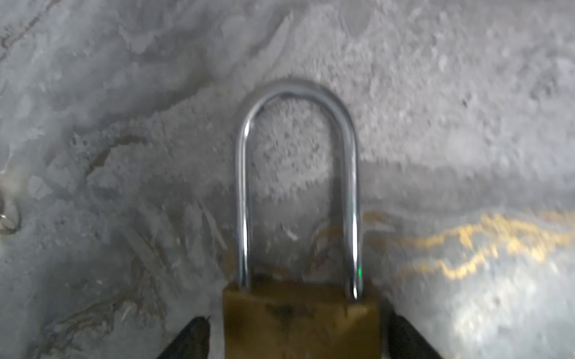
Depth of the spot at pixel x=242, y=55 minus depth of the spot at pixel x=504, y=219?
Depth difference is 2.3 cm.

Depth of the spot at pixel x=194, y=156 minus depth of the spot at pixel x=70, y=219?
Depth difference is -2.3 cm.

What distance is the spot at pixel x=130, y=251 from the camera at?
It's roughly 12.8 cm from the lens.

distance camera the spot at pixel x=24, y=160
14.5 cm, roughly.

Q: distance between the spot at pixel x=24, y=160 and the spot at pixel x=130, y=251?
7.6 cm

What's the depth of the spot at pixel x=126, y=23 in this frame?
The spot at pixel x=126, y=23 sits about 12.1 cm away.

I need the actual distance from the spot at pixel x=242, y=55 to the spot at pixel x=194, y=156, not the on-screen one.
4.3 cm or so.

